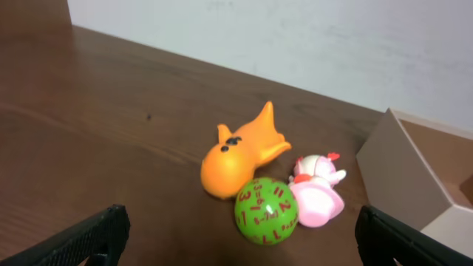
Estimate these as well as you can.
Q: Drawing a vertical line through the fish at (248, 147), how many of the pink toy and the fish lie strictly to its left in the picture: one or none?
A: None
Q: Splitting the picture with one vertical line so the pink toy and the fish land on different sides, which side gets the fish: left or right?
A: Left
